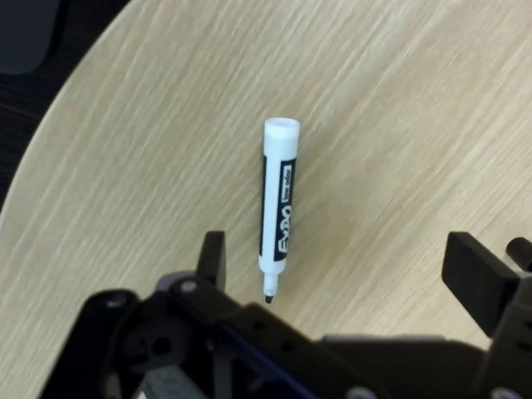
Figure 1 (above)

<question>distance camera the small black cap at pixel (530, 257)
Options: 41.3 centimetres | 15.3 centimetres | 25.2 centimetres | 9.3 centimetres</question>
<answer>25.2 centimetres</answer>
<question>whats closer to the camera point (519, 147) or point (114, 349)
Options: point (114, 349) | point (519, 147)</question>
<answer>point (114, 349)</answer>
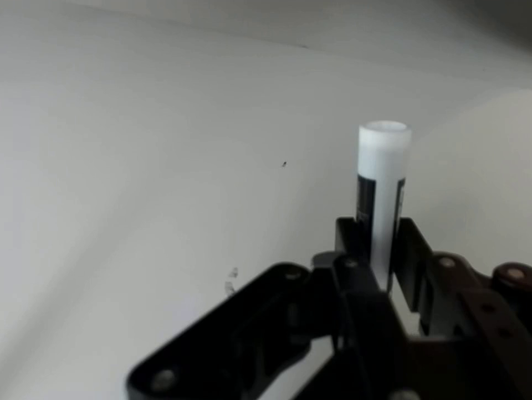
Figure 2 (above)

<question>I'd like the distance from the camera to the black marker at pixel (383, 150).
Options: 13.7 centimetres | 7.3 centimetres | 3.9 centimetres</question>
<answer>13.7 centimetres</answer>
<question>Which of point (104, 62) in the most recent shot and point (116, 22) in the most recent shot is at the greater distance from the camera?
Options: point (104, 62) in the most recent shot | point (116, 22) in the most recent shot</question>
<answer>point (116, 22) in the most recent shot</answer>
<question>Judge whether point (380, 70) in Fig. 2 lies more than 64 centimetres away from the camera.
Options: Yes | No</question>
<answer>No</answer>
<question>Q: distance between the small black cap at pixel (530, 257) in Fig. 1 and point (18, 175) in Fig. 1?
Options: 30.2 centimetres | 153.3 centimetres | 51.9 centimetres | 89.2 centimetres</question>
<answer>30.2 centimetres</answer>
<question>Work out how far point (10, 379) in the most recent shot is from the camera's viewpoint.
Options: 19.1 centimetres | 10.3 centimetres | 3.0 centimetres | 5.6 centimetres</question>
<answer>19.1 centimetres</answer>
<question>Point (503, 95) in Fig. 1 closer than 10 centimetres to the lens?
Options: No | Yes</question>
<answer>No</answer>
